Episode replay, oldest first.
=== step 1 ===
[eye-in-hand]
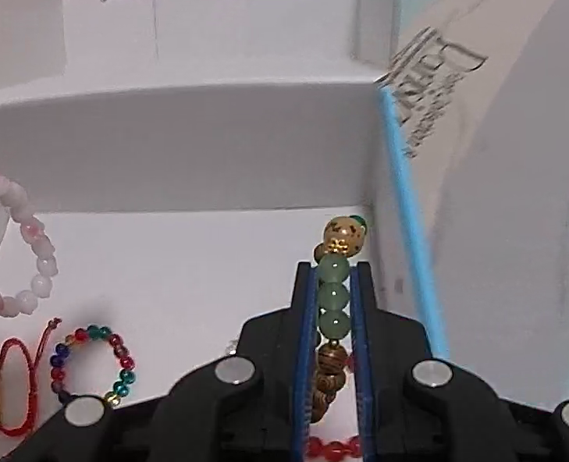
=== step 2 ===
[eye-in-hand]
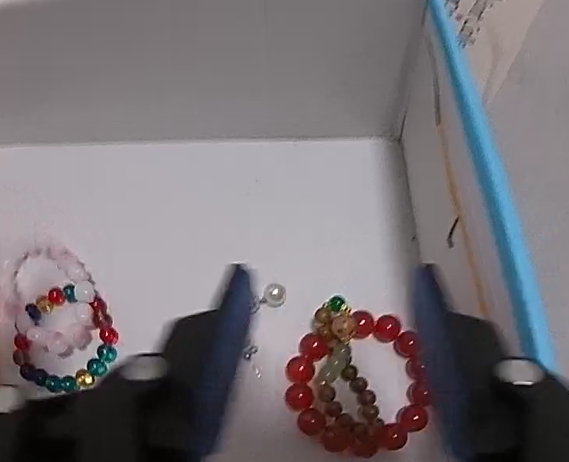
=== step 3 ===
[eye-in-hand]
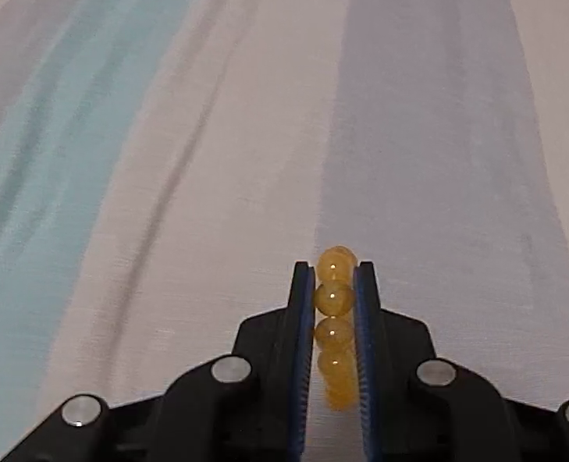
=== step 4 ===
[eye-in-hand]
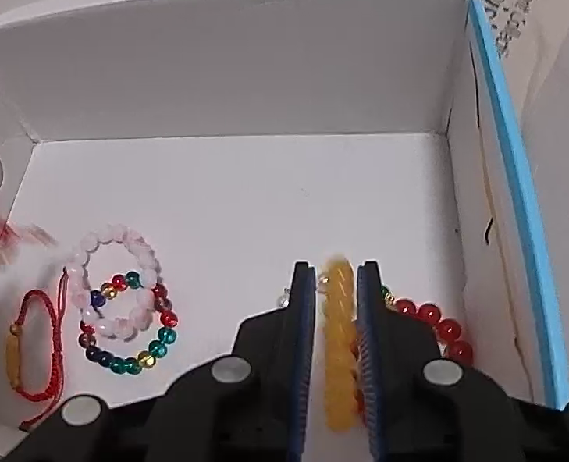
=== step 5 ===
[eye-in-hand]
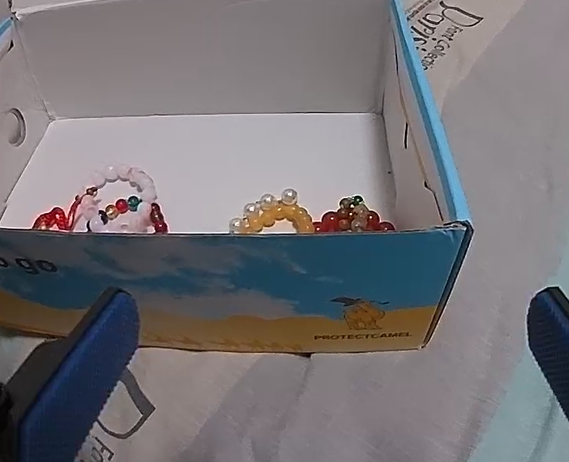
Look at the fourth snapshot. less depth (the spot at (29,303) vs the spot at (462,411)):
The spot at (462,411).
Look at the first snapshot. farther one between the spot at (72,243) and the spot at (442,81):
The spot at (442,81).
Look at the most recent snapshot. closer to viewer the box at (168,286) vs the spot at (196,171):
The box at (168,286).
